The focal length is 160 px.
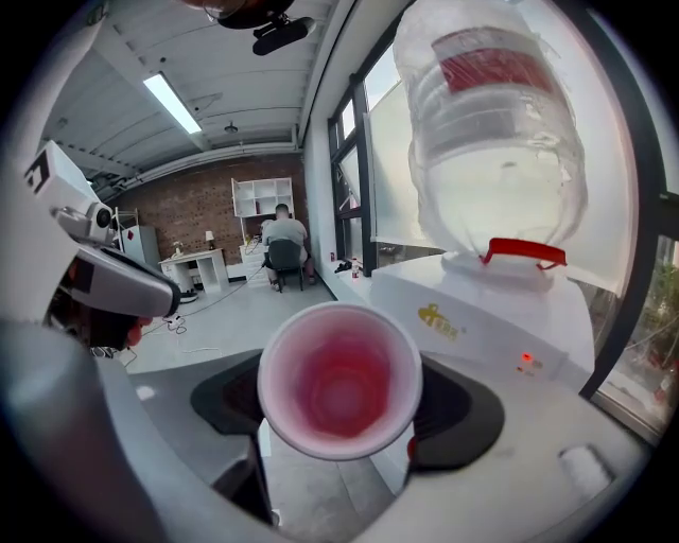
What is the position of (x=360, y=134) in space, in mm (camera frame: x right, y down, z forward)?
(199, -1309, 1239)

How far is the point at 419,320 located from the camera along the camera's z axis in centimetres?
17.2

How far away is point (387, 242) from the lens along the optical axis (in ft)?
4.465

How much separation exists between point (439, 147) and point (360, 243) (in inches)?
73.46

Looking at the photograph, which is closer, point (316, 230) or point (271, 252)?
point (271, 252)

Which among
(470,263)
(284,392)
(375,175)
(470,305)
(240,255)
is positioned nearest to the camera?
(284,392)

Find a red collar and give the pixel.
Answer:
(525, 251)

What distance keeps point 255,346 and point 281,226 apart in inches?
56.98

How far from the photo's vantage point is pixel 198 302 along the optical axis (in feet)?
6.604

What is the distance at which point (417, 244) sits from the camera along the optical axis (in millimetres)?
1023

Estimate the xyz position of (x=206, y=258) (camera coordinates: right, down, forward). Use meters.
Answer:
(-2.310, -0.229, 2.303)

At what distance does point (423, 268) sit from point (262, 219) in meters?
3.162

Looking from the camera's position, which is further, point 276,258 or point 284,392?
point 276,258

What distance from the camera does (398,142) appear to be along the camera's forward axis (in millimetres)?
954

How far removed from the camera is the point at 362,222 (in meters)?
1.518

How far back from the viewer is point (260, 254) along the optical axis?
8.223ft

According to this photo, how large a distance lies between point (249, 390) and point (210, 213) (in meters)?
3.666

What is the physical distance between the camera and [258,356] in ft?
0.252
